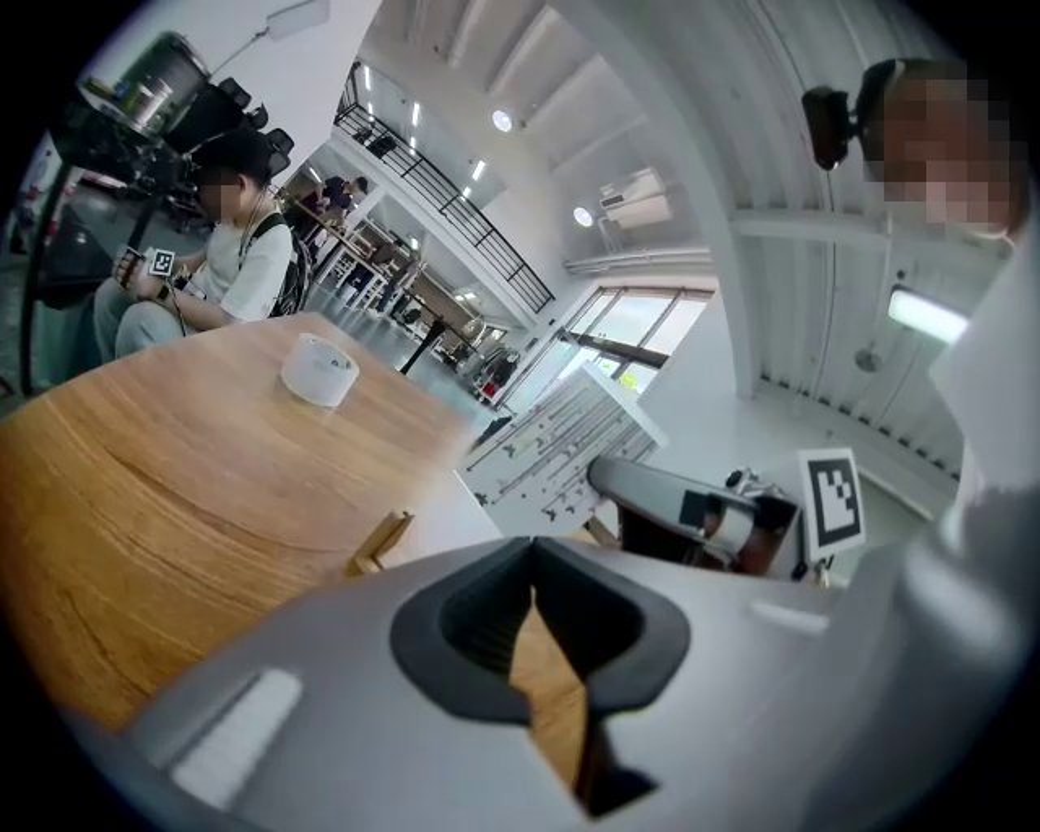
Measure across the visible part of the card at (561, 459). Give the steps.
Physical size ≈ 13.8 cm
Opposite edges: (490, 517), (636, 400)
Size in pixels = √((636 - 490)² + (517 - 400)²) = 187 px
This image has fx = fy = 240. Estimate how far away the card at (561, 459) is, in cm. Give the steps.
Distance from the camera = focal length × physical size / size in pixels = 240 × 13.8 / 187 = 17.7 cm
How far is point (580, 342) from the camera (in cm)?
496.4
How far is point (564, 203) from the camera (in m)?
4.517
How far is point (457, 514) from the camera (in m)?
0.348
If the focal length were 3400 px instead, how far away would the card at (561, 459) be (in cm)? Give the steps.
Distance from the camera = focal length × physical size / size in pixels = 3400 × 13.8 / 187 = 250.9 cm
